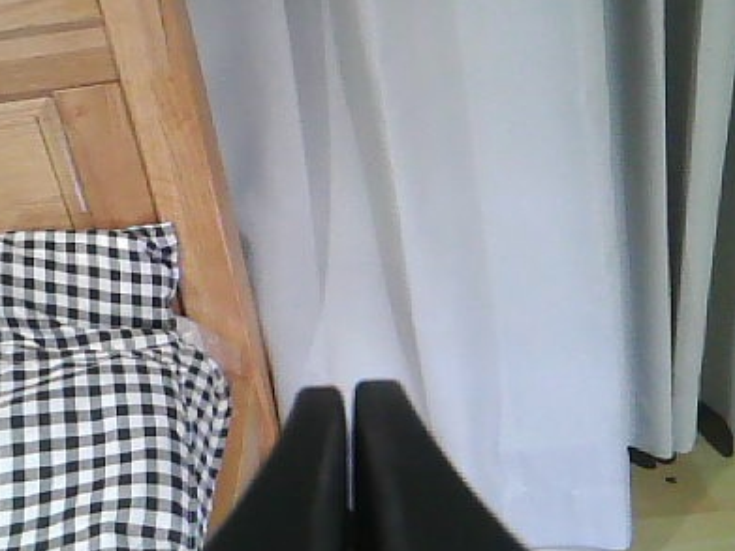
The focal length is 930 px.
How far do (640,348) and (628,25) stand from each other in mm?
434

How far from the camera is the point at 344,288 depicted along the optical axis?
1.04 metres

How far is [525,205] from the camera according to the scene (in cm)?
99.6

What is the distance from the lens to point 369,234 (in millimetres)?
1002

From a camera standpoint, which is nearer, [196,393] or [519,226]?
[196,393]

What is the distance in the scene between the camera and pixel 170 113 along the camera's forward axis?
839 mm

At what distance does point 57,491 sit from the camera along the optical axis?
27.95 inches

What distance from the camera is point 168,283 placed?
0.91 m

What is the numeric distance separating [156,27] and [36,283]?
10.51 inches

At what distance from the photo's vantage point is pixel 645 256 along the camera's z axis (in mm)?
1158

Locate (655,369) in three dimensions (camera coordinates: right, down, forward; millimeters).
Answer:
(376, 122, 1254)

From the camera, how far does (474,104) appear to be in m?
0.95

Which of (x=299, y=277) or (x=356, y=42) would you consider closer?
(x=356, y=42)

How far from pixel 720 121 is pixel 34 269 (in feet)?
2.50

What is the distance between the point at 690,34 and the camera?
102.8 centimetres

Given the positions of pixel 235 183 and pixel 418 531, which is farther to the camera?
pixel 235 183

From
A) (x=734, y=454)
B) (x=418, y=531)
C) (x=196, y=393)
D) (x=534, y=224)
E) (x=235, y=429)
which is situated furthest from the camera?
(x=734, y=454)

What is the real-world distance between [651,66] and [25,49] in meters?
0.65

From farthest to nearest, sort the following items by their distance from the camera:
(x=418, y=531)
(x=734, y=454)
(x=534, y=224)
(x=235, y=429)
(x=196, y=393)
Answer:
(x=734, y=454)
(x=534, y=224)
(x=235, y=429)
(x=196, y=393)
(x=418, y=531)

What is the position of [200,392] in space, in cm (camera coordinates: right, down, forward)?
(-15.3, 10.7, 86.3)

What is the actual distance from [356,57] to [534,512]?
60.1cm

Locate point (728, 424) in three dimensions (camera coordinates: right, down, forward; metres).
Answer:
(0.505, 0.207, 1.354)

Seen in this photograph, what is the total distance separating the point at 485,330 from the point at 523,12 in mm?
350
